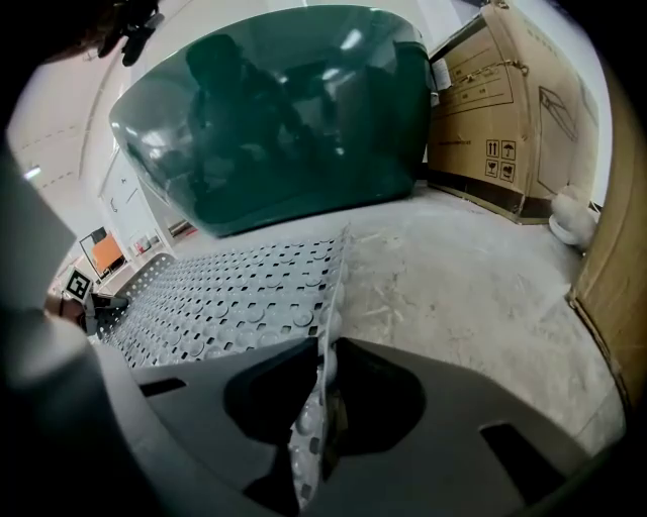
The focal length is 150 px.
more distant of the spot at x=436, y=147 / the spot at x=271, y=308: The spot at x=436, y=147.
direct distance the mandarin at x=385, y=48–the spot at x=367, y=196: Not found.
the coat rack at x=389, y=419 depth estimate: No coat rack in this image.
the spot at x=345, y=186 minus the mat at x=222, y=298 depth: 17.7 cm.
